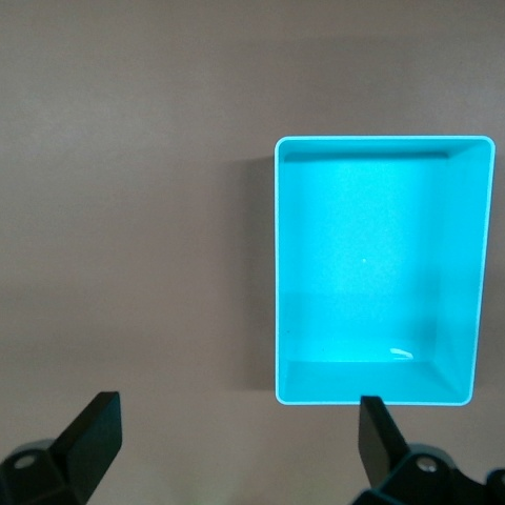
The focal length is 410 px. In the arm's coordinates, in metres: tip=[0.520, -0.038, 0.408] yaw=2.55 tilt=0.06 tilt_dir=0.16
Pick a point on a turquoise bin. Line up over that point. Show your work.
Turquoise bin: at (381, 216)
Where the gripper would land: (272, 252)
Error right in the picture: about 0.148 m
Error up in the picture: about 0.047 m
Picture right, in the arm's axes = (cos(yaw), sin(yaw)) = (cos(2.55), sin(2.55)) = (-0.830, 0.558)
Picture up, in the arm's axes = (-sin(yaw), cos(yaw)) = (-0.558, -0.830)
Move = error right * picture right + error up * picture up = 0.148 * (-0.830, 0.558) + 0.047 * (-0.558, -0.830) = (-0.149, 0.044) m
Goal = tip + move = (0.520, -0.038) + (-0.149, 0.044) = (0.371, 0.006) m
Distance to move = sqrt((-0.149)^2 + 0.044^2) = 0.155 m
Lined up before moving (within 0.02 m)? 0.155 >= 0.02, so no
